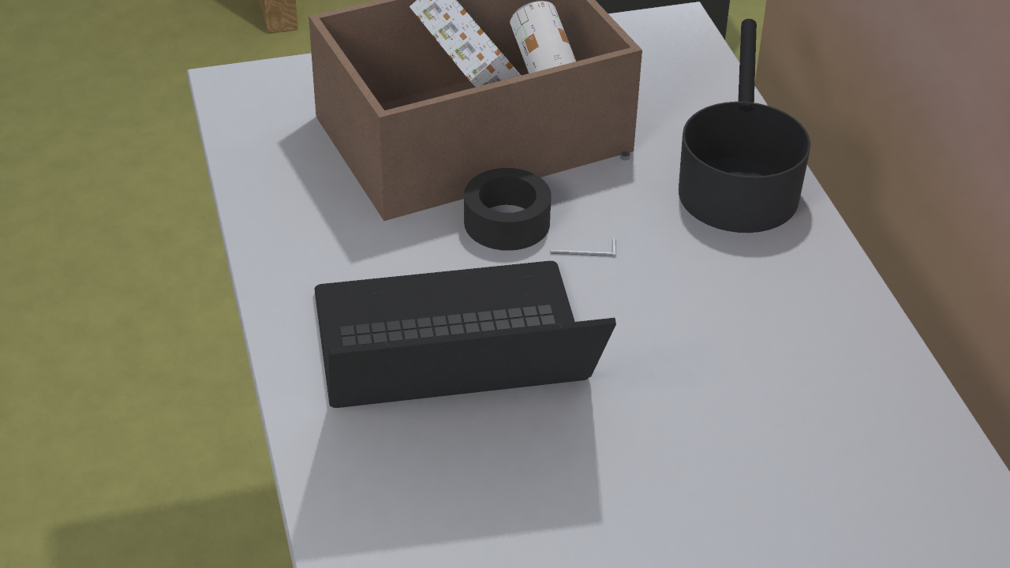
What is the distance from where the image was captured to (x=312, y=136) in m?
2.33

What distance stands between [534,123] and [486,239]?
0.585ft

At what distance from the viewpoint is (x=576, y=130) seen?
2246 mm

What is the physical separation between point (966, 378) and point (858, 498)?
440mm

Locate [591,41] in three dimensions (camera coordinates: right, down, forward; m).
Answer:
(0.122, -0.343, 2.321)

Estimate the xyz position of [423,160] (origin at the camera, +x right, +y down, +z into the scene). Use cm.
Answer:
(-10.7, -16.2, 215.9)

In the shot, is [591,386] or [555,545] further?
[591,386]

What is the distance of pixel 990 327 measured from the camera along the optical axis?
83.38 inches

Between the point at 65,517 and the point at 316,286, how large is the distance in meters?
1.00

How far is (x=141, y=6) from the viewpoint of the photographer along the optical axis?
159.75 inches

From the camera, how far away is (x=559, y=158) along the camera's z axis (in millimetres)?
2265

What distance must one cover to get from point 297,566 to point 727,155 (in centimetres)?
90.4

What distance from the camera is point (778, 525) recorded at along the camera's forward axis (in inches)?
71.33

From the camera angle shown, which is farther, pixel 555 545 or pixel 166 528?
pixel 166 528

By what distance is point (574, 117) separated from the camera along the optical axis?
2230 millimetres

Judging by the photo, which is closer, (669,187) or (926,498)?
(926,498)

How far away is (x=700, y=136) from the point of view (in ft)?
7.42

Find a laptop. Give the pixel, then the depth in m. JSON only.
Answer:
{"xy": [450, 315], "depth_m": 2.039}
